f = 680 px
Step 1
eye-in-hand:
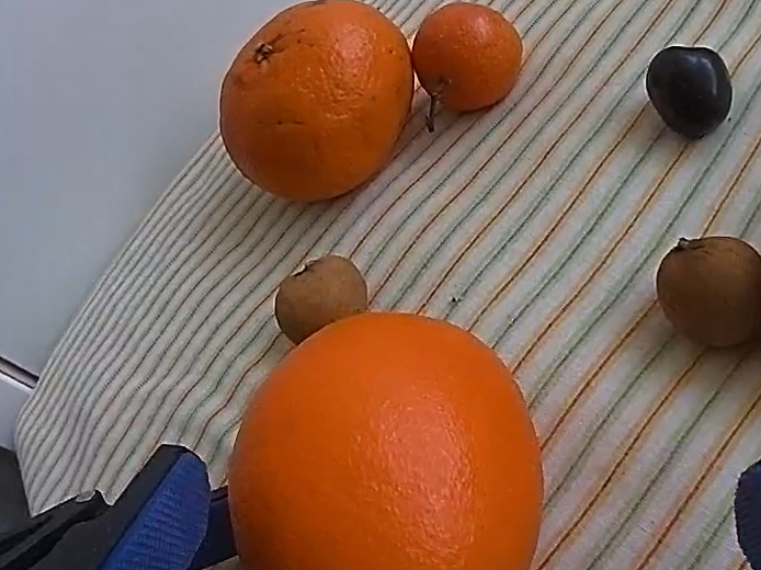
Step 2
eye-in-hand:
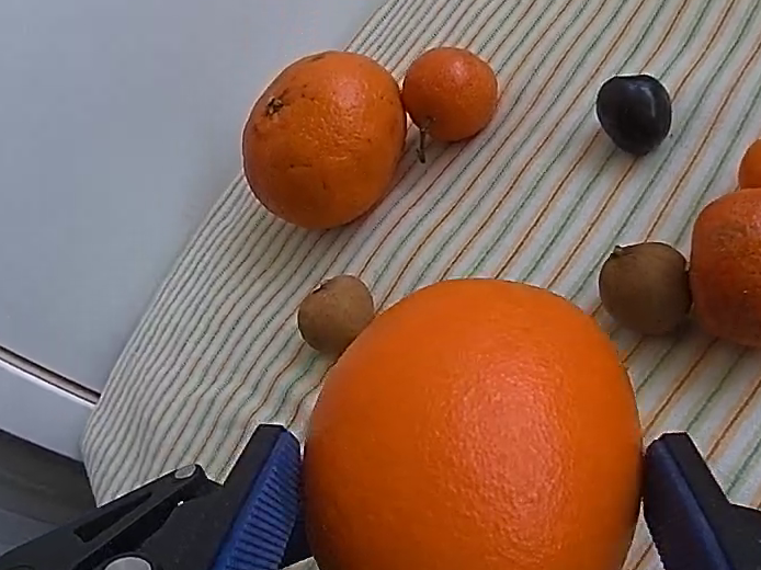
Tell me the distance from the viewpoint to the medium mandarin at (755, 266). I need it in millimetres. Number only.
142

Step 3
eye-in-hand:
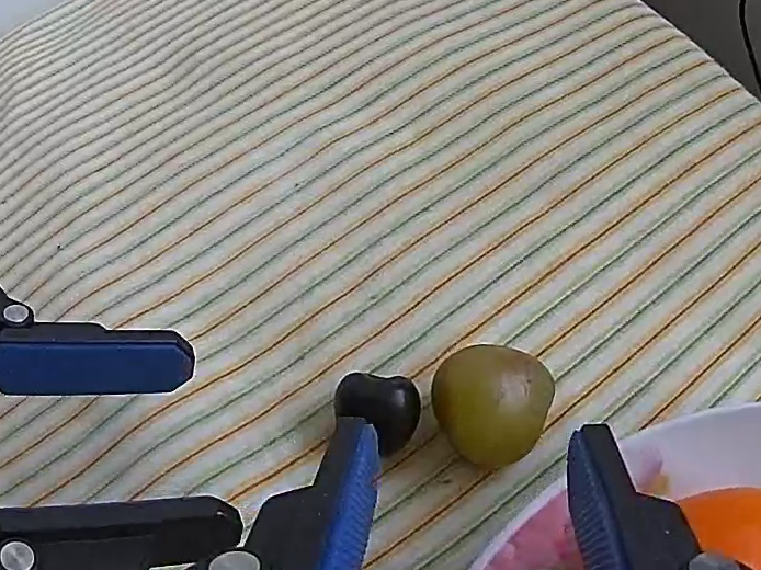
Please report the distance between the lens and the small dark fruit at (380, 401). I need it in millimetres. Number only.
177

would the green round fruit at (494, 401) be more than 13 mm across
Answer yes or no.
Yes.

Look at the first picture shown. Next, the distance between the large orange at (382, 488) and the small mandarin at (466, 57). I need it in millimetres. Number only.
143

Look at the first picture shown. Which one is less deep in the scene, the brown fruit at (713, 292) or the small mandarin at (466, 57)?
brown fruit

